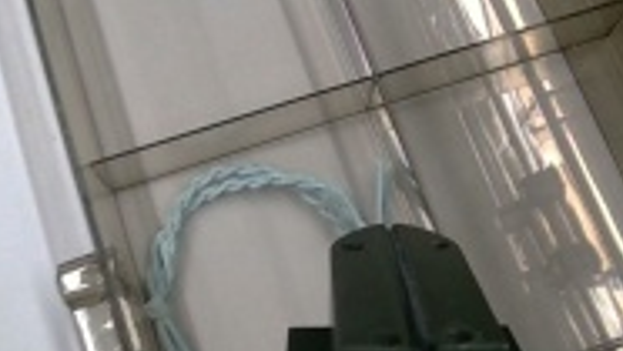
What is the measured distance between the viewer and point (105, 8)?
187 millimetres

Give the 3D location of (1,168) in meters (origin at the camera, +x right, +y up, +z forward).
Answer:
(-0.072, 0.001, 0.172)

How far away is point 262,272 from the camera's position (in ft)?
0.546

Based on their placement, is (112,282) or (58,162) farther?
(58,162)

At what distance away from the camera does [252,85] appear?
0.597 ft

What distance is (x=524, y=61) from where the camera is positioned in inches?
7.40

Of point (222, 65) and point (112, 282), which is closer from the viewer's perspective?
point (112, 282)

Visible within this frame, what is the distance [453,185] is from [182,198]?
0.065m

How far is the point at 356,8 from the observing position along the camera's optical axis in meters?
0.191

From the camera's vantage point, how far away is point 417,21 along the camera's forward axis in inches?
7.49

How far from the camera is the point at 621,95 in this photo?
0.173 meters

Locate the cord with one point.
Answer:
(205, 249)

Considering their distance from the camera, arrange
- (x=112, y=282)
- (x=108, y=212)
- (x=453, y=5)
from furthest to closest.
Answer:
(x=453, y=5), (x=108, y=212), (x=112, y=282)

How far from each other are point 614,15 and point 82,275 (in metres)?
0.130

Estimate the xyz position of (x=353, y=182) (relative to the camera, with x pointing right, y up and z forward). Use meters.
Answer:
(0.010, -0.002, 0.175)

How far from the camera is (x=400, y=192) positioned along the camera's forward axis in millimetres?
175

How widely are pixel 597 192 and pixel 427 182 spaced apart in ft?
0.139
